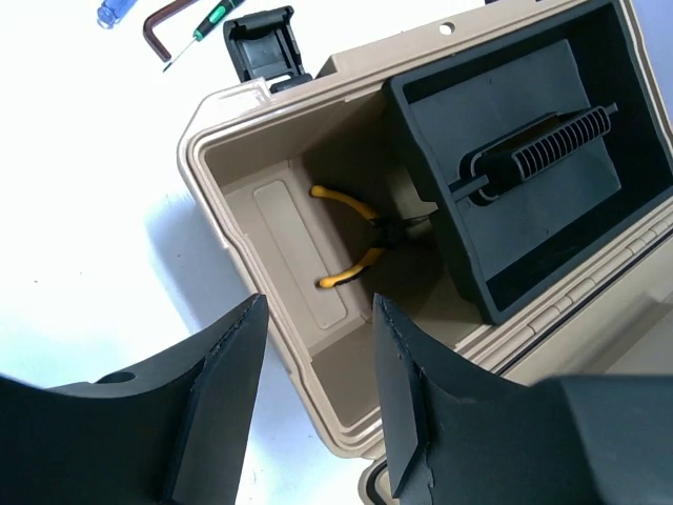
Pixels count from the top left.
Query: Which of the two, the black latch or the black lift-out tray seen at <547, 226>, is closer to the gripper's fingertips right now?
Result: the black latch
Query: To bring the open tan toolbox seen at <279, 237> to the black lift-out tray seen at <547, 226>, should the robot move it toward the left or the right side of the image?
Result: right
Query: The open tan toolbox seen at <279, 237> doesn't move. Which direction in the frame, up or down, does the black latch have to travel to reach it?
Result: down
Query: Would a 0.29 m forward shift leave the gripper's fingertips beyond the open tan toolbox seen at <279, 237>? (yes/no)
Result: yes
